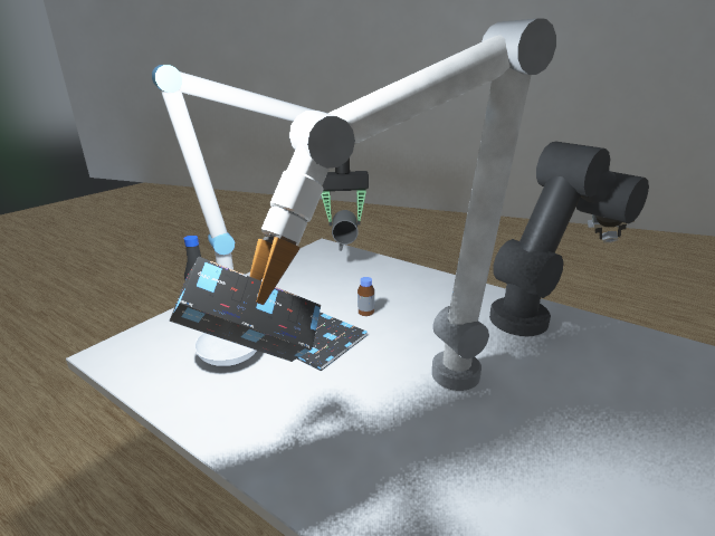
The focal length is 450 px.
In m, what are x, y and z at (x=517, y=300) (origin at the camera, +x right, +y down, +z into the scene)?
(0.382, 0.078, 1.070)

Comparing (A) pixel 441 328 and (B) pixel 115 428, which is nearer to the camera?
(A) pixel 441 328

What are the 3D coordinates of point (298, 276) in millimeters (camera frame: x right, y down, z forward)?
(-179, 26, 1373)

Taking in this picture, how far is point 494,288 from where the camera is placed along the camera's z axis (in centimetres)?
129.4

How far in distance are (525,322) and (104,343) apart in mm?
995

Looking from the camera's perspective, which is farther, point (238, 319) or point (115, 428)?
point (115, 428)

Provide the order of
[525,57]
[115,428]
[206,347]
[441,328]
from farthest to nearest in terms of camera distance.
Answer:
[115,428] → [206,347] → [441,328] → [525,57]

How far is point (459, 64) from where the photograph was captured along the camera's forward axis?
2.195ft

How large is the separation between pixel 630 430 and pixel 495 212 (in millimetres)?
461

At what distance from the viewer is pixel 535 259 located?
1.009 m

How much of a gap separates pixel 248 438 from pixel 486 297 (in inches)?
29.34

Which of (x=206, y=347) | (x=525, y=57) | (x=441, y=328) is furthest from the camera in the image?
(x=206, y=347)

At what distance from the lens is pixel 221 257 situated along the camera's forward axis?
1.183 metres

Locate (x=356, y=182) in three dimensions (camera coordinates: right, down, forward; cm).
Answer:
(-0.2, -24.4, 128.4)

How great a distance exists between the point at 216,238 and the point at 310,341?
599 millimetres

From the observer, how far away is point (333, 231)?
53.00 inches

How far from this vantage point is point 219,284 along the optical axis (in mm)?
621

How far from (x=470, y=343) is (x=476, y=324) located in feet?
0.130

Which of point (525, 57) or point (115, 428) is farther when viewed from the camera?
point (115, 428)

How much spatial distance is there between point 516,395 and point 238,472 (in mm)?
537

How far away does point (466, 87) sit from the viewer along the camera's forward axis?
0.685m

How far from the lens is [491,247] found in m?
0.801

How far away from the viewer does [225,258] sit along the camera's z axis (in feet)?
3.893
